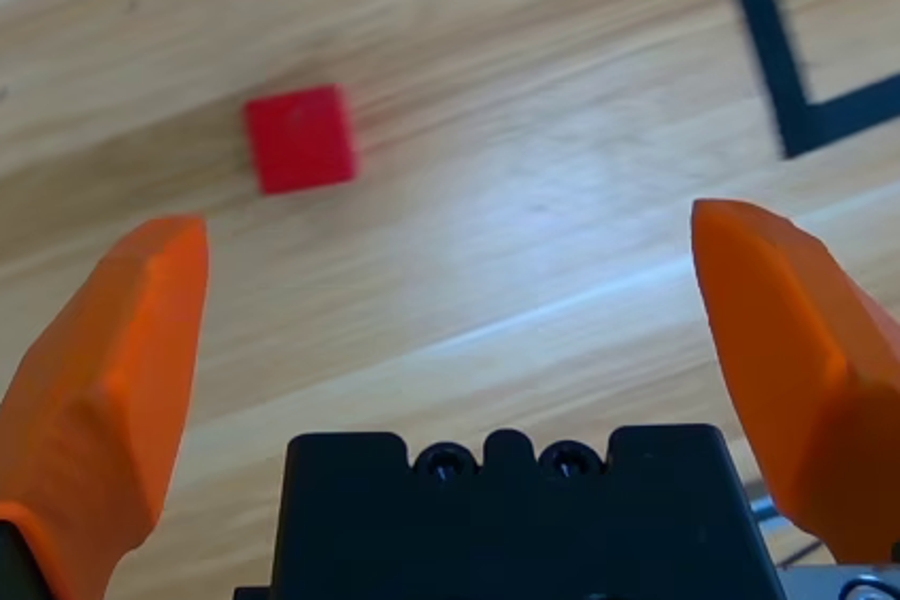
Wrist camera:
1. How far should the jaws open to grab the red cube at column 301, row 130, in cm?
Just about 4.1 cm.
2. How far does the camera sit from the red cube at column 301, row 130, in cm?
It's about 34.0 cm away.
